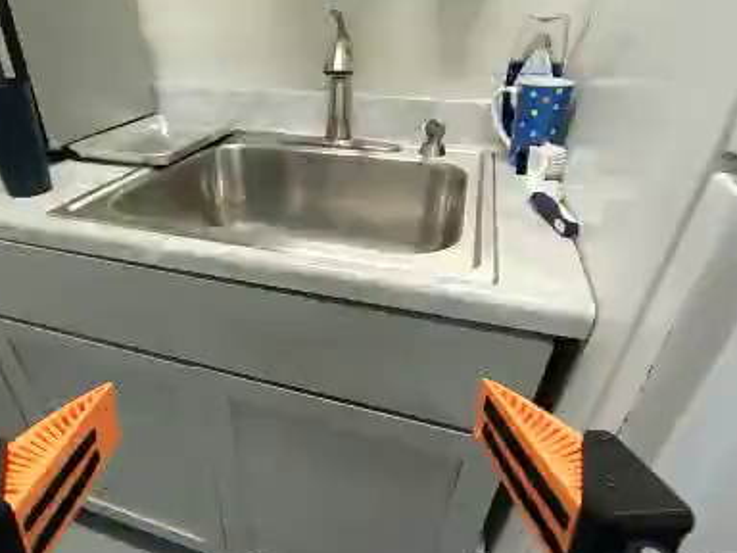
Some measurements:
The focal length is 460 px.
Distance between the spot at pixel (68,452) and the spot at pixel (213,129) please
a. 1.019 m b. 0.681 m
a
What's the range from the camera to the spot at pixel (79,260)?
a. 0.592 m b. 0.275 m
a
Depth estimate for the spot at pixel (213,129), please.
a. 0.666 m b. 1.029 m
b
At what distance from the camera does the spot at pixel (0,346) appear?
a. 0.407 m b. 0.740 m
b
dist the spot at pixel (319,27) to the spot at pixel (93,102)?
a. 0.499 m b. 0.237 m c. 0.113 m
a
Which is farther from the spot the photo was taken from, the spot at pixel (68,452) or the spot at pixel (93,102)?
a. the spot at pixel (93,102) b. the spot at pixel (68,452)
a
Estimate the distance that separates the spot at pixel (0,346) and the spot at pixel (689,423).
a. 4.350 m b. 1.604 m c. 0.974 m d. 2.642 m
c
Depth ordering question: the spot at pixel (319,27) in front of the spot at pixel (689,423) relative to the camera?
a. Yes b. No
b
